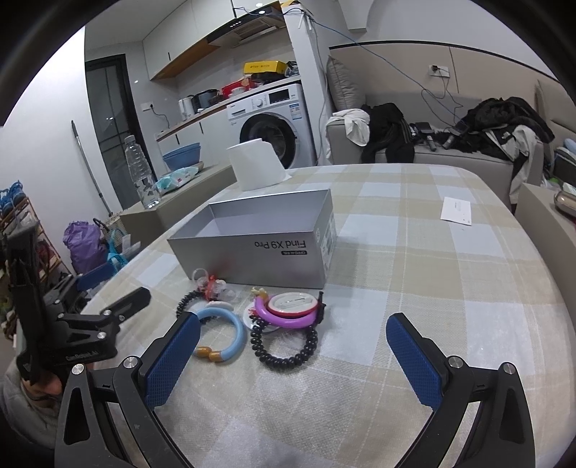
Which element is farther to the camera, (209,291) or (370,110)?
(370,110)

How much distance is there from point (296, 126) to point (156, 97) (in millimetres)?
1856

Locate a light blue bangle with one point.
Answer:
(223, 333)

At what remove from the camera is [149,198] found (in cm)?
50.8

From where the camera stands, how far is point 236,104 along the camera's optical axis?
1.324 meters

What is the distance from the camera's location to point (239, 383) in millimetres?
142

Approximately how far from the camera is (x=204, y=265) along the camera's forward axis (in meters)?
0.242

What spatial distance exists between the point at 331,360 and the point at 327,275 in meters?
0.095

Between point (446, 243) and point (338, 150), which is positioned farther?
point (338, 150)

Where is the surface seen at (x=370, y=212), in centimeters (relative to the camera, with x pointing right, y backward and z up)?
(11.4, -31.7, 5.6)

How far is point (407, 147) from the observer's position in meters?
0.973

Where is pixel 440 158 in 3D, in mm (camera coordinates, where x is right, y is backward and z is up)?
(738, -877, 464)

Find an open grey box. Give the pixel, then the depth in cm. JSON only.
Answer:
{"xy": [259, 241], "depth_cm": 19.5}

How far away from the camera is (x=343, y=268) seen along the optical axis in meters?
0.229

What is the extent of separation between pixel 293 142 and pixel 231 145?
527 mm

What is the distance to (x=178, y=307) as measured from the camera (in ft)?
0.707

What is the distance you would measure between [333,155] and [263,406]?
1230 mm

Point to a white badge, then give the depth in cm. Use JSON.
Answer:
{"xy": [288, 309], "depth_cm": 16.8}

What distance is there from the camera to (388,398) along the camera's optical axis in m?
0.111
